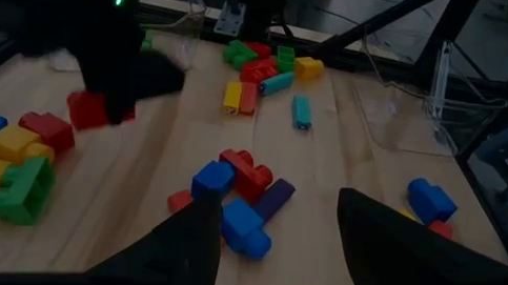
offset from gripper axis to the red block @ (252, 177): 0.012 m left / 0.108 m down
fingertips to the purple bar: 0.292 m
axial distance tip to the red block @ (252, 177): 0.258 m
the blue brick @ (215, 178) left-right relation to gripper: Left
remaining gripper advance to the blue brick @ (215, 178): 0.245 m
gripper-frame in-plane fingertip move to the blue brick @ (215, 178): 0.054 m left / 0.104 m down
